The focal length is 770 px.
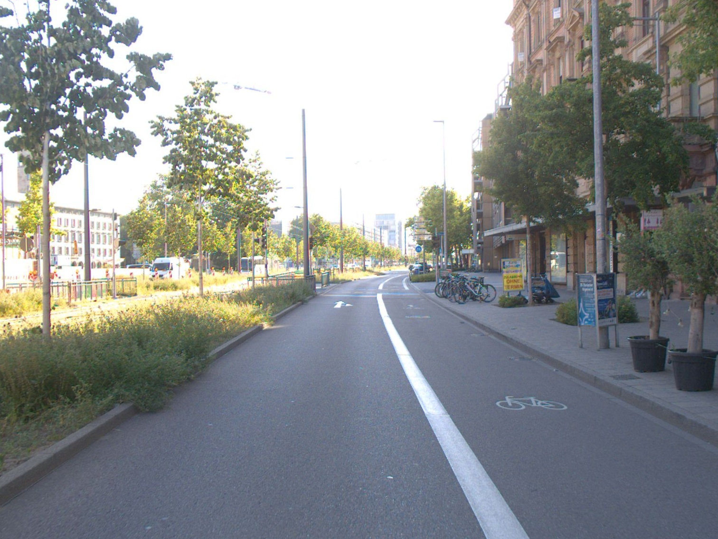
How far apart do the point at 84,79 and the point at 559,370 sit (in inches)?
308

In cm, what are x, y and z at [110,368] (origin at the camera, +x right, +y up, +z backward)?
(-267, -101, -828)

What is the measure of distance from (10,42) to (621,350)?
997 centimetres

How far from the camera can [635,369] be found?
10731 millimetres

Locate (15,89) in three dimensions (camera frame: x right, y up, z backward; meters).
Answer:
(-4.25, 2.13, -9.55)

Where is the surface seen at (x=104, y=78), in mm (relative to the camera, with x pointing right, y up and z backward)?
(-3190, 2284, -9626)

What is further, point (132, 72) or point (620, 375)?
point (620, 375)

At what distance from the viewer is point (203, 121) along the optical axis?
19015 millimetres

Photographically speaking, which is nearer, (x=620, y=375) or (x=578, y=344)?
(x=620, y=375)

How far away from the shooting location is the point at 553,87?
18.2 metres

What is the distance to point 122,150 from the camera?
9071 mm

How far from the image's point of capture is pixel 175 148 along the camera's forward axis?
19105 millimetres

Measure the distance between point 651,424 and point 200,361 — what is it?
5.72 meters

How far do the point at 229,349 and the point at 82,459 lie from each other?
7415 mm

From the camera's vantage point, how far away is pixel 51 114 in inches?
366

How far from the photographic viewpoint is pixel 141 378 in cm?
830

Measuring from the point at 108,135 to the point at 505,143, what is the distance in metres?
19.2

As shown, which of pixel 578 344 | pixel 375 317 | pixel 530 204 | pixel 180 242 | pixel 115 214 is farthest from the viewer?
pixel 180 242

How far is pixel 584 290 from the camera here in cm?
1362

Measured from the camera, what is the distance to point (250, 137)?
19.6 m

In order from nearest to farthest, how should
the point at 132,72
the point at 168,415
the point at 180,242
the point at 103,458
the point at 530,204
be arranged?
the point at 103,458 < the point at 168,415 < the point at 132,72 < the point at 530,204 < the point at 180,242

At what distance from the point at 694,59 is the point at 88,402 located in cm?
815

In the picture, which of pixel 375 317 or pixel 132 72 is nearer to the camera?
pixel 132 72
